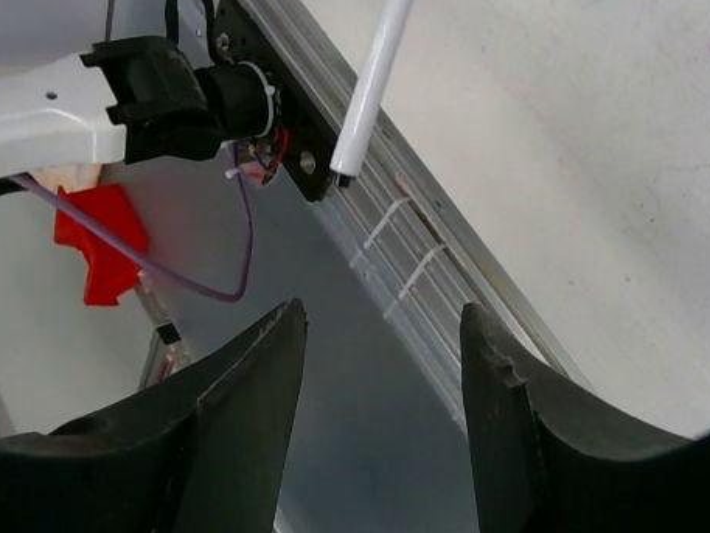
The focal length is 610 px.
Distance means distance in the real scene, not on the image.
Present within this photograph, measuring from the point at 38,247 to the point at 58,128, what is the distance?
6.461ft

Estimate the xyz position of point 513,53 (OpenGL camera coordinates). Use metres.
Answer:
(0.093, 0.124, -0.345)

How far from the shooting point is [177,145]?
0.460 meters

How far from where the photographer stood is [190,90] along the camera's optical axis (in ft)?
1.465

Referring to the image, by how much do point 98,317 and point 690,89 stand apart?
1505mm

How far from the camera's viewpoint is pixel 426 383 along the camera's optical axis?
19.76 inches

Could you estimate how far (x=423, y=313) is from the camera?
481 mm

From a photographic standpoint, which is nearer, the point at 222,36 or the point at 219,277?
the point at 222,36

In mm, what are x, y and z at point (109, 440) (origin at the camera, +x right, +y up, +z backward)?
(-26, -19, -69)

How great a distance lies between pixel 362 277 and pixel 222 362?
421 mm

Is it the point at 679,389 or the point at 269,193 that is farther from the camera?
the point at 269,193

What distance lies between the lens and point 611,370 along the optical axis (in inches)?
14.09

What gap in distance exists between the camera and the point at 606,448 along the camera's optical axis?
62 millimetres

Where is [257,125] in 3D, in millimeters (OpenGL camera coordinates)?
(-82, 120, -520)

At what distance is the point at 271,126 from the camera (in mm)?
531

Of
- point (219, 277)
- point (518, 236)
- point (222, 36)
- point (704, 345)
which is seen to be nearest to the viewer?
point (704, 345)

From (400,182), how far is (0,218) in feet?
6.857

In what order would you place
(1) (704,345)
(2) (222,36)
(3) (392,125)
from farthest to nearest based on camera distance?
(2) (222,36), (3) (392,125), (1) (704,345)

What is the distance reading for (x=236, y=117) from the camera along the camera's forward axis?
19.64 inches

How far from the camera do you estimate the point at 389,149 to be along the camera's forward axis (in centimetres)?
46.5

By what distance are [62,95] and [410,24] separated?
23.6 centimetres

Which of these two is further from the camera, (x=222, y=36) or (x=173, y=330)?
(x=173, y=330)

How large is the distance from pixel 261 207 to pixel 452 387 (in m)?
0.272
